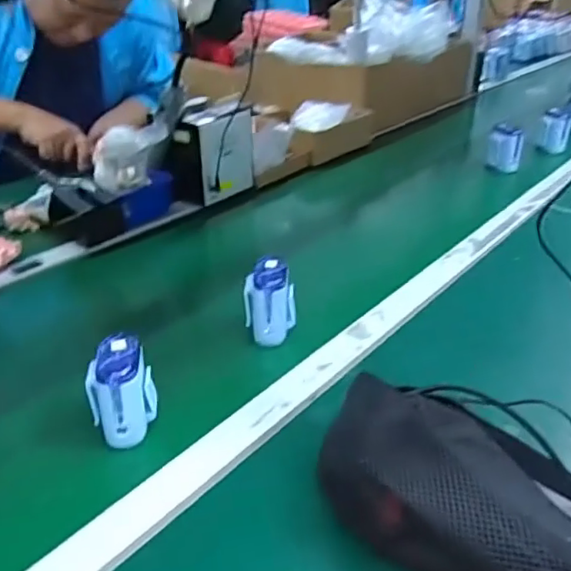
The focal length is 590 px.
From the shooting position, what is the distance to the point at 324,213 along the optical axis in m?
1.31

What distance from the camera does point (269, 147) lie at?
1105 mm

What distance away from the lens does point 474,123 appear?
189.6 centimetres

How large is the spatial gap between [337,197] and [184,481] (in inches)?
36.25

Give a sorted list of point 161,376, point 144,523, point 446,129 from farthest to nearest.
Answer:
1. point 446,129
2. point 161,376
3. point 144,523

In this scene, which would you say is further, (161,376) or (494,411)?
(161,376)

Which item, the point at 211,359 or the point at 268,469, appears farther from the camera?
the point at 211,359

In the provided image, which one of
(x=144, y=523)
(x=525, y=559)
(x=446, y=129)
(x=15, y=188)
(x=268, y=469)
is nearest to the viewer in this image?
(x=525, y=559)

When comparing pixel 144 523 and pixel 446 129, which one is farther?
pixel 446 129

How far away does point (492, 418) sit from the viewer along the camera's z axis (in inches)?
19.77

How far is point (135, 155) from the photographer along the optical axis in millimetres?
913

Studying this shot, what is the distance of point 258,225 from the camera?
3.680ft

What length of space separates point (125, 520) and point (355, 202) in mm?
1026

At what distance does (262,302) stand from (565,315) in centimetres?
45.0

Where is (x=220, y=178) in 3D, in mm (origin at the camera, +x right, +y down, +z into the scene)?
(-109, -180, 999)

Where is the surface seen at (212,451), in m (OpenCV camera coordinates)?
(-0.066, 0.149, 0.535)

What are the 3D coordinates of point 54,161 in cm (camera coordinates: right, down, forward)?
(-44.4, -23.9, 114.1)

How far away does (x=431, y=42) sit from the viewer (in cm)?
140.3

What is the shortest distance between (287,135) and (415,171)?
0.53 m

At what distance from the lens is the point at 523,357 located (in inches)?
33.62

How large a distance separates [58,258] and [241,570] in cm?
52.9

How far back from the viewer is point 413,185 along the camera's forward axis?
1532 millimetres

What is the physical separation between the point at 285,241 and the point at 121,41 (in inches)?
21.26
